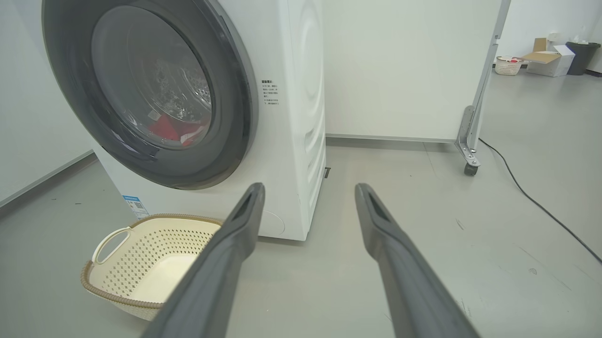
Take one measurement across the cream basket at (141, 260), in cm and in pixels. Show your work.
True span ≈ 21.2 cm
Edge pixels: (111, 301), (175, 214)
Apparent span = √((175 − 111)² + (301 − 214)²) = 108 px
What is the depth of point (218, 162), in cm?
46.8
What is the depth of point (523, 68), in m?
1.878
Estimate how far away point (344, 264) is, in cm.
55.3
